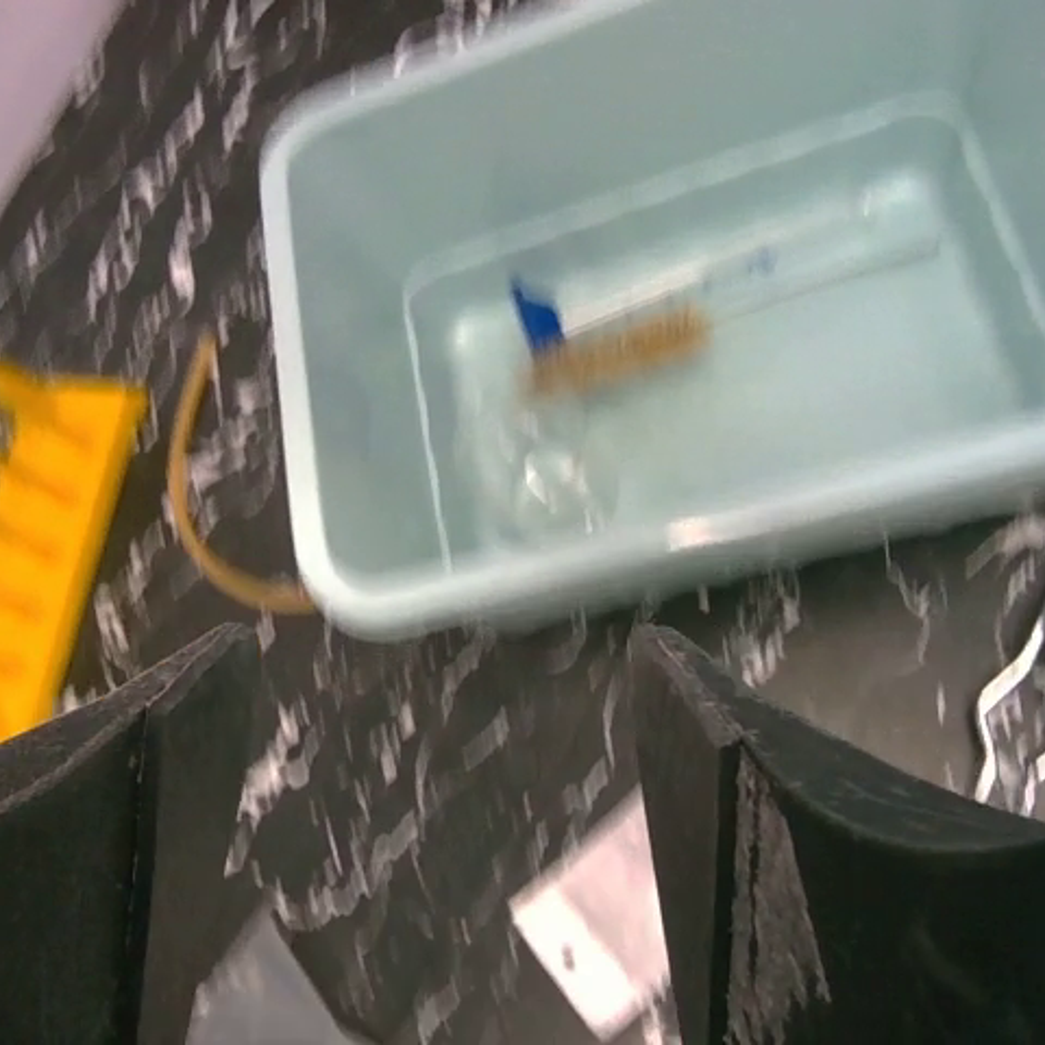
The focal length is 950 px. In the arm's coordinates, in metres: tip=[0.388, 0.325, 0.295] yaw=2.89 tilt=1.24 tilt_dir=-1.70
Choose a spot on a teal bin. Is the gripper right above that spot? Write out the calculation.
Teal bin: at (787, 512)
Going straight down, the gripper lands at: (688, 782)
Gap right in the image ≈ 0.053 m
Gap up in the image ≈ 0.061 m
Image right, in the arm's axes = (cos(yaw), sin(yaw)) = (cos(2.89), sin(2.89)) = (-0.969, 0.249)
Image up, in the arm's axes = (-sin(yaw), cos(yaw)) = (-0.249, -0.969)
Move = gap right * image right + gap up * image up = 0.053 * (-0.969, 0.249) + 0.061 * (-0.249, -0.969) = (-0.067, -0.046) m
New position = tip + move = (0.388, 0.325) + (-0.067, -0.046) = (0.321, 0.279) m
Length of the move = sqrt((-0.067)^2 + (-0.046)^2) = 0.081 m
Lined up (within 0.02 m)? 0.081 >= 0.02, so no
